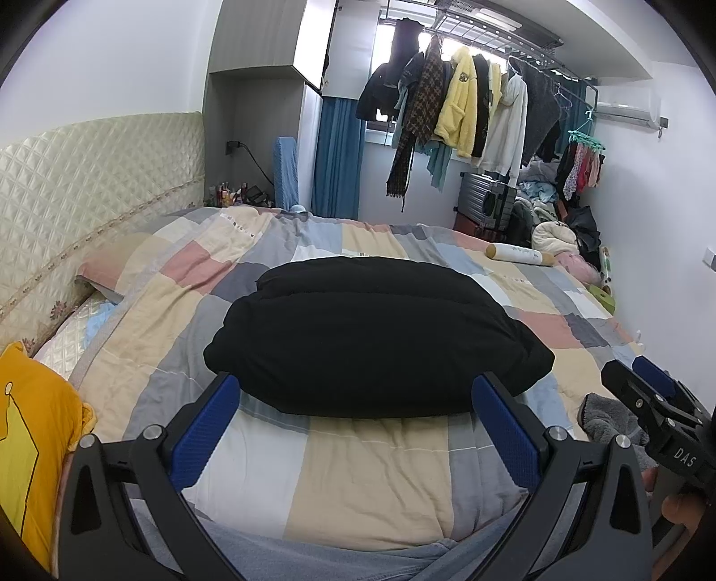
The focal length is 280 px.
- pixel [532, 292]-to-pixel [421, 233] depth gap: 0.272 meters.
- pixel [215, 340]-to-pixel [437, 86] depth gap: 0.782 meters.
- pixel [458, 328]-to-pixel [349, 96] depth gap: 1.414 meters.
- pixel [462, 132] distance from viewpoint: 1.245 meters.
